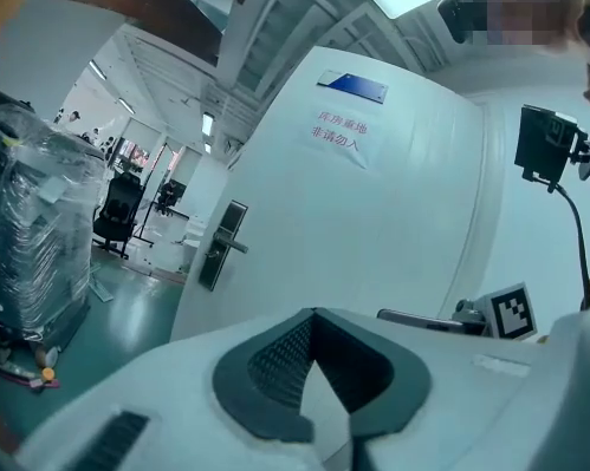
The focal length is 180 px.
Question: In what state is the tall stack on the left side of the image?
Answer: Wrapped in clear plastic

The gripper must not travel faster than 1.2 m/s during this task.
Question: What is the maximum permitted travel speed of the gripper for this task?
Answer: The maximum permitted travel speed of the gripper is 1.2 m/s.

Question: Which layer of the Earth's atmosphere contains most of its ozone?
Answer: Most of the ozone in the Earth's atmosphere is found in the stratosphere.

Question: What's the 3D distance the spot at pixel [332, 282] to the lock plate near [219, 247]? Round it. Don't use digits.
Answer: Forty-one centimetres

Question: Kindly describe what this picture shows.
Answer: The picture shows a dark gripper in front of a white door with a metal handle, with a plastic-wrapped stack and a black office chair on a green floor to the left.

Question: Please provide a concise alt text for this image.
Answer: A wide-angle view past a dark gripper shows a white door bearing a notice in red Chinese characters.

